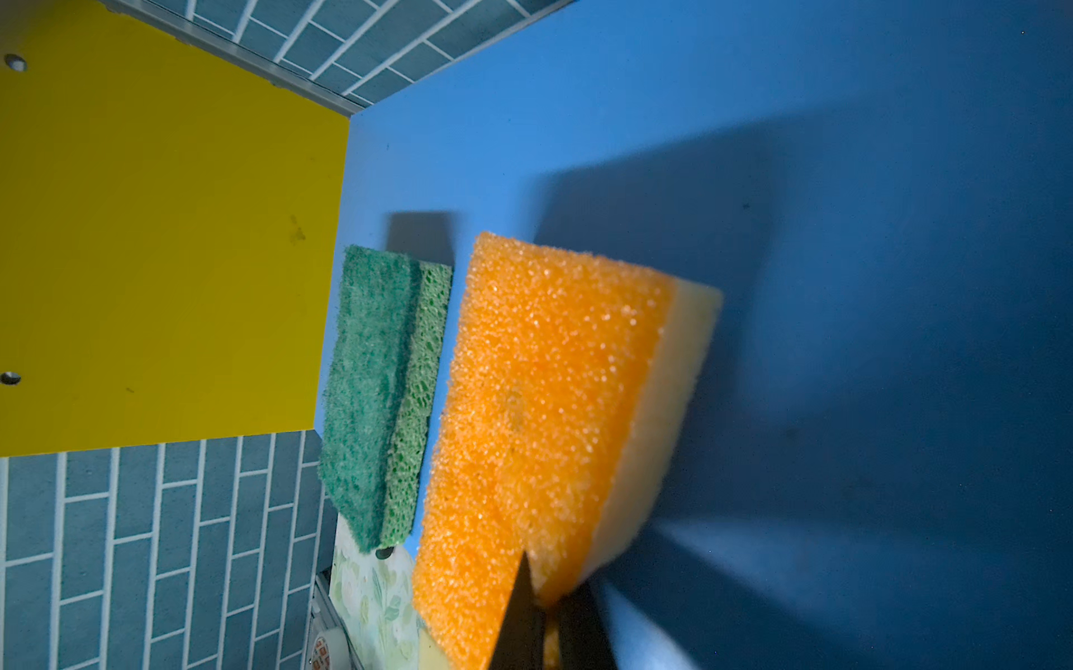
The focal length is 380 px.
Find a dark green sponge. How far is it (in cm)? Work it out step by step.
Pixel: (393, 289)
Opposite edges: (359, 548), (399, 255)
Apparent size = sqrt((399 - 359)^2 + (548 - 255)^2) = 296 px
True size: about 11.6 cm
Distance = focal length * true size / apparent size = 380 * 11.6 / 296 = 14.9 cm
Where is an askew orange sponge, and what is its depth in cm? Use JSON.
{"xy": [583, 333], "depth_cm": 7.6}
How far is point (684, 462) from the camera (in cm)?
8.3
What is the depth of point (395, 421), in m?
0.153
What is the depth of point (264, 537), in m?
0.623
